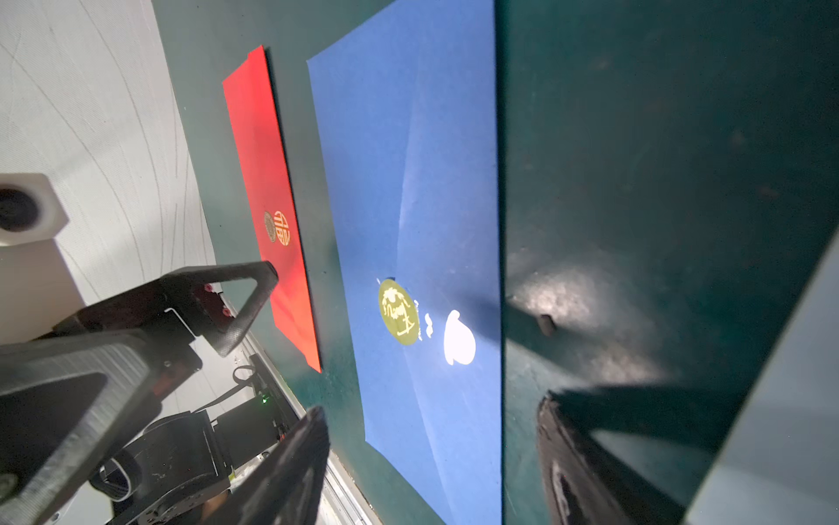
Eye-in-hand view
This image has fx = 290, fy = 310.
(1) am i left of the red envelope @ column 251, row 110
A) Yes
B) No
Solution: B) No
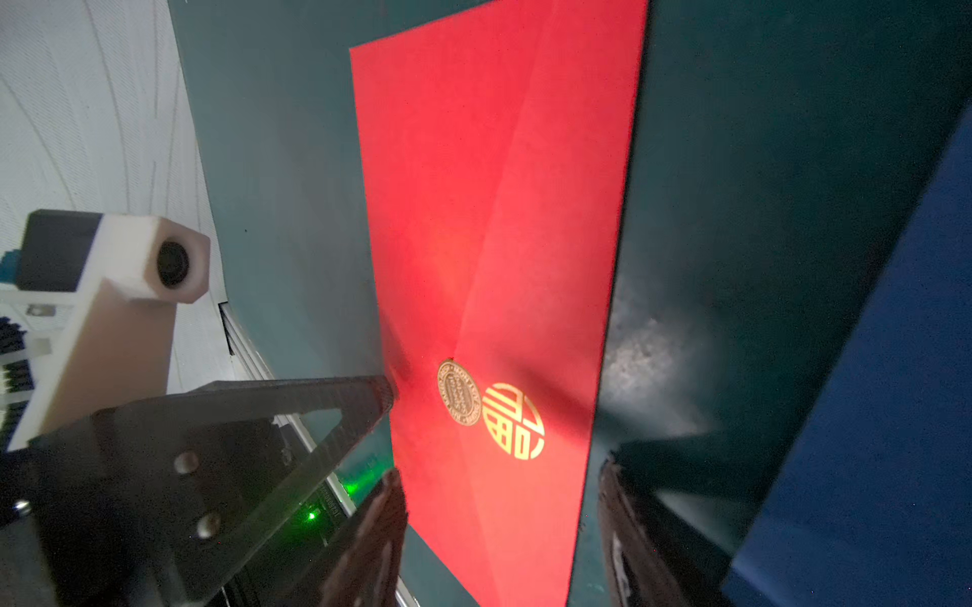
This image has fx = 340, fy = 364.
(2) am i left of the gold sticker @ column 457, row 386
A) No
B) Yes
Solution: A) No
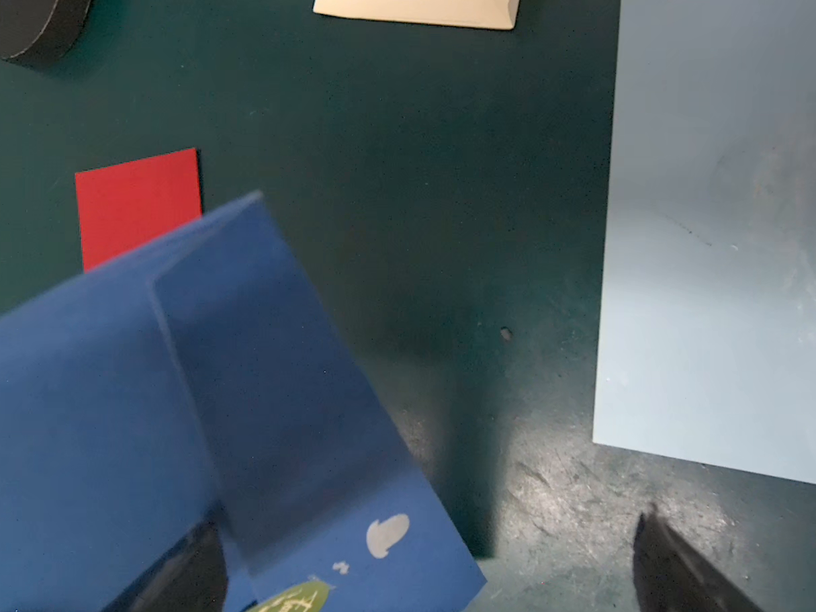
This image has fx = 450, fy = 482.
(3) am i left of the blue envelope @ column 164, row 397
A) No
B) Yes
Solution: A) No
